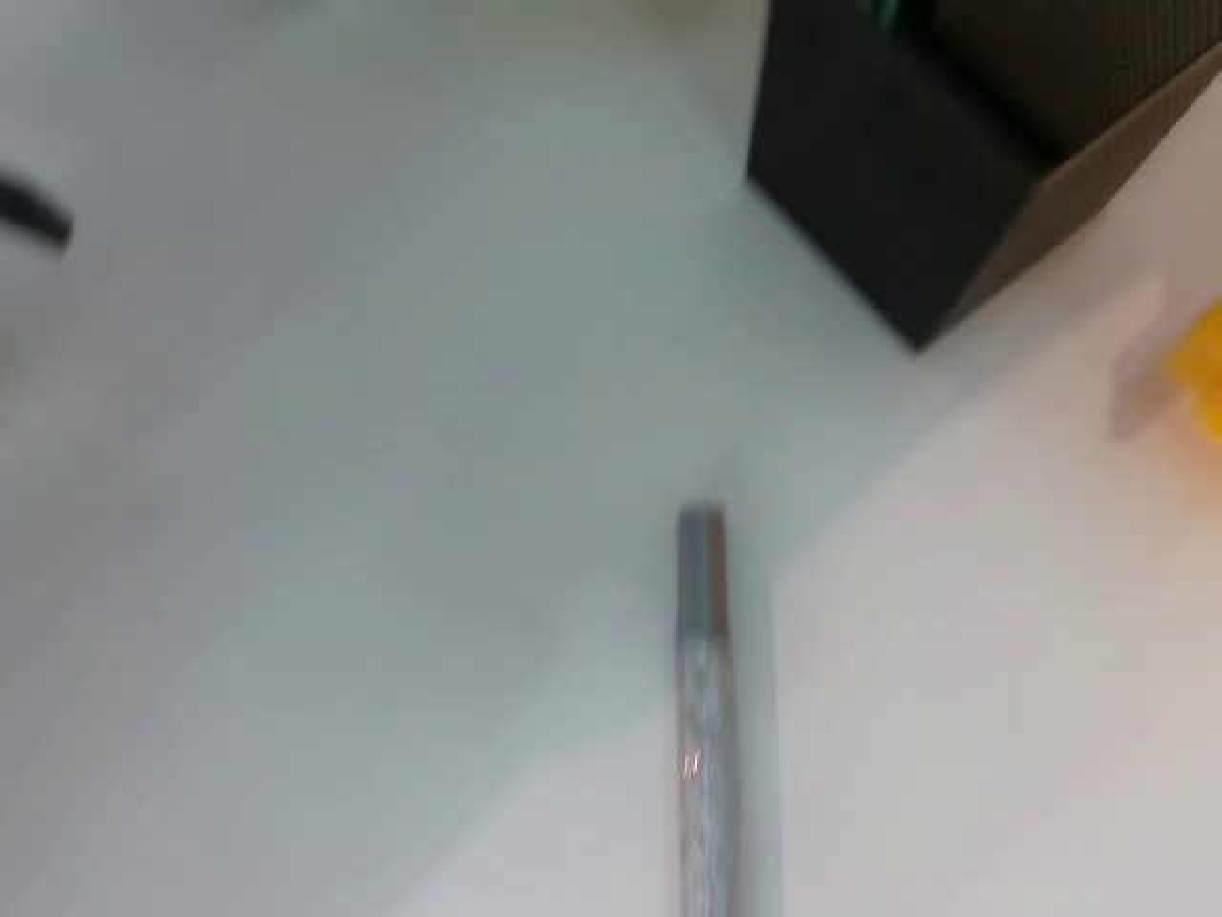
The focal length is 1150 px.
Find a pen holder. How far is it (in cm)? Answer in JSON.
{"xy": [957, 155], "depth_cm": 22.3}
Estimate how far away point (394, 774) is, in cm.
29.1
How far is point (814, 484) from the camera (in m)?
0.305
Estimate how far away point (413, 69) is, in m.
0.339
